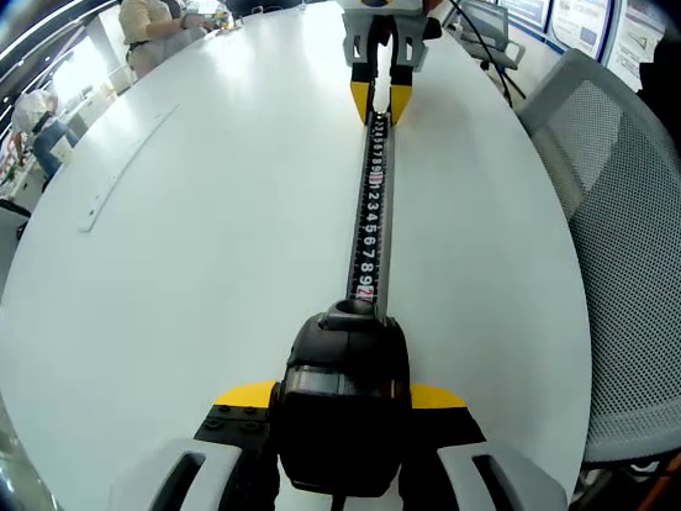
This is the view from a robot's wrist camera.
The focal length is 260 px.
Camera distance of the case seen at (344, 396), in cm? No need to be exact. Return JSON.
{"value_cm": 7}
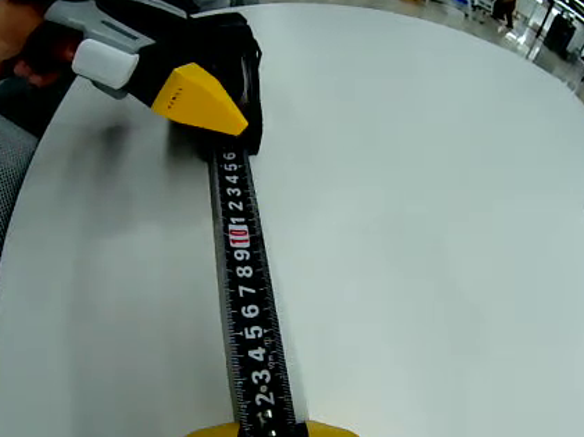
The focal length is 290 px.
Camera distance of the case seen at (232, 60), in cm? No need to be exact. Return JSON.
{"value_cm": 15}
